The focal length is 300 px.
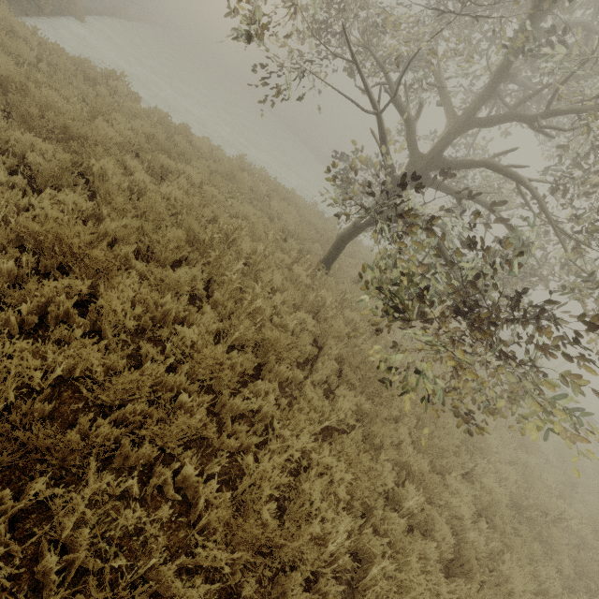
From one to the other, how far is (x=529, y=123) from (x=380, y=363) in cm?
590

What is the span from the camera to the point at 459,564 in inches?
170

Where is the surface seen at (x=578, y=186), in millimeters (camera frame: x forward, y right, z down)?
(5465, 5098, -2058)

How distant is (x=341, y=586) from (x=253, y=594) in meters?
0.94

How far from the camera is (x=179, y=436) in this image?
115 inches

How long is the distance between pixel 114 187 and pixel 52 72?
4.74 meters

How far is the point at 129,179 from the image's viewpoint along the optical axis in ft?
21.1

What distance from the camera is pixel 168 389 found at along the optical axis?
3.66 meters

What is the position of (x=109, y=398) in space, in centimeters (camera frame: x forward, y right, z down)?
(301, -191, 99)

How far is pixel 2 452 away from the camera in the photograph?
2.46 metres

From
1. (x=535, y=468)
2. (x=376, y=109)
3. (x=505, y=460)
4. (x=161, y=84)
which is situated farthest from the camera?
(x=161, y=84)

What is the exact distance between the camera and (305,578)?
3158 millimetres

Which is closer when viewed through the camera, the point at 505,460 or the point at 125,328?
the point at 125,328

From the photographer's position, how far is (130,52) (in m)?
20.1

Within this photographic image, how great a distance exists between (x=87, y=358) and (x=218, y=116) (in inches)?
966

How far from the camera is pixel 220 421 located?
387cm

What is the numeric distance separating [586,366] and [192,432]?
461 cm

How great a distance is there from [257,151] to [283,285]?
1778 cm

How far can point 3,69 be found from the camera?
18.9 ft

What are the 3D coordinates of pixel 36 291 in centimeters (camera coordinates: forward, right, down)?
(335, -295, -9)

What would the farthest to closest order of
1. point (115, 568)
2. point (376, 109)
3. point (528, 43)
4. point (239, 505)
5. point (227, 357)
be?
point (376, 109), point (528, 43), point (227, 357), point (239, 505), point (115, 568)

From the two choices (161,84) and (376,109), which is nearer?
(376,109)

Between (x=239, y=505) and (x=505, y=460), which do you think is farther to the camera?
(x=505, y=460)
